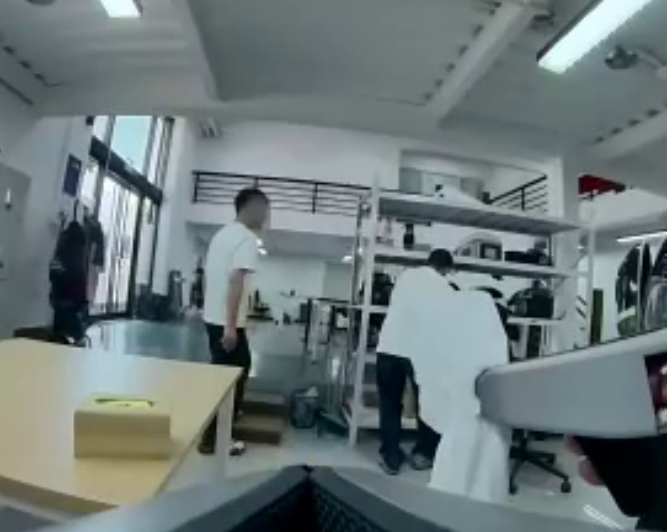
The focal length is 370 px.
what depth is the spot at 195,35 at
206.8 centimetres
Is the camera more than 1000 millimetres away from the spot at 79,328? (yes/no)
yes
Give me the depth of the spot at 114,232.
445.6 centimetres
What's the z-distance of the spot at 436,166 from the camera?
564.2 centimetres
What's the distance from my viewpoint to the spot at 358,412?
247.0 centimetres
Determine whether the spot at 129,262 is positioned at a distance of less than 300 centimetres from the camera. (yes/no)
no
